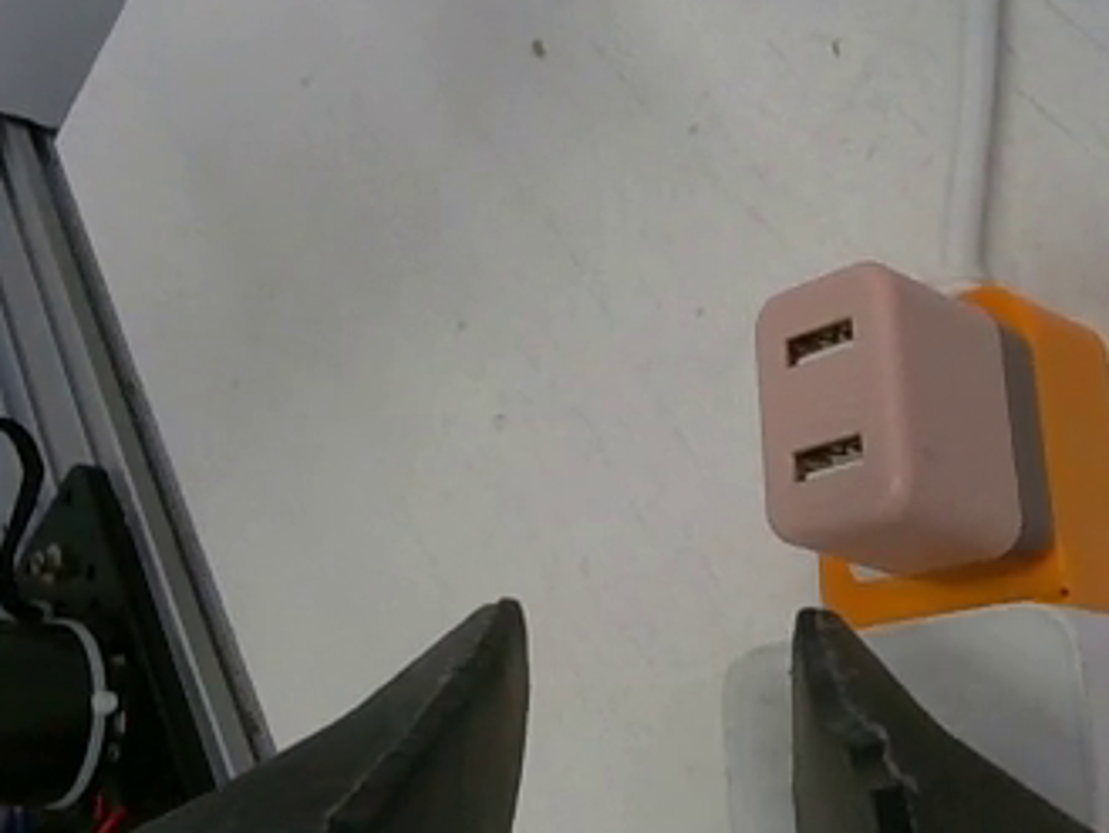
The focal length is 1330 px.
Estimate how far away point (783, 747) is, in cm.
17.7
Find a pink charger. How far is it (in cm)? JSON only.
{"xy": [874, 409], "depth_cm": 18.8}
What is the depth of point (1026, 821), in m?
0.086
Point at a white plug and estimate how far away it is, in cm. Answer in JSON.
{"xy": [1016, 713], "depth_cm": 15.6}
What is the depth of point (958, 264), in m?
0.266
